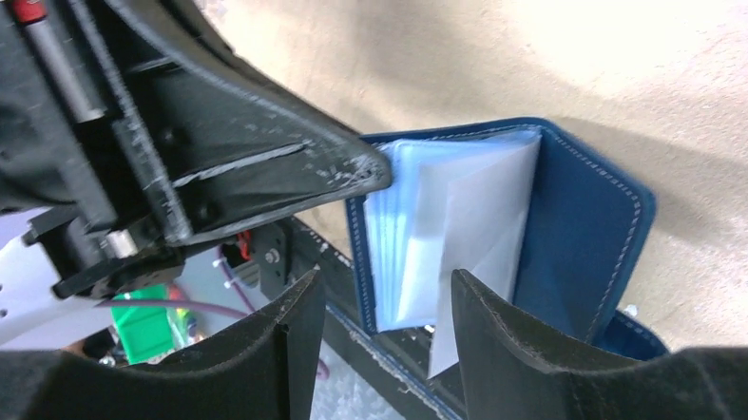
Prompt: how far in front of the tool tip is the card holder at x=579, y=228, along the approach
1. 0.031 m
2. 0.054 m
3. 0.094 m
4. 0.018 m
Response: 1. 0.031 m

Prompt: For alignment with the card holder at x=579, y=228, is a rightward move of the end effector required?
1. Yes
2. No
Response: 1. Yes

